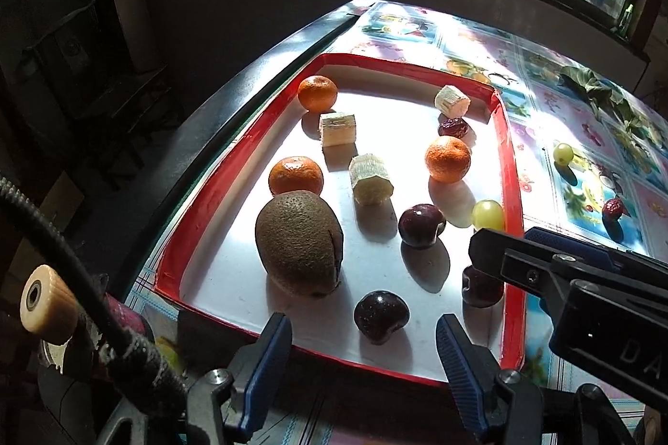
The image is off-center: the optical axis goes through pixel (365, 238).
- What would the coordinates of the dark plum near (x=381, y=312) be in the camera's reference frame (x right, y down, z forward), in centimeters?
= 0.9, 3.4, 14.2
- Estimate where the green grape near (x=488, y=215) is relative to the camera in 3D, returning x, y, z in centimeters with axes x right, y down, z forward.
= 8.2, -1.8, 18.4
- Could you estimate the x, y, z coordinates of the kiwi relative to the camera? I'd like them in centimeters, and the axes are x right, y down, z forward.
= -3.2, -0.4, 14.3
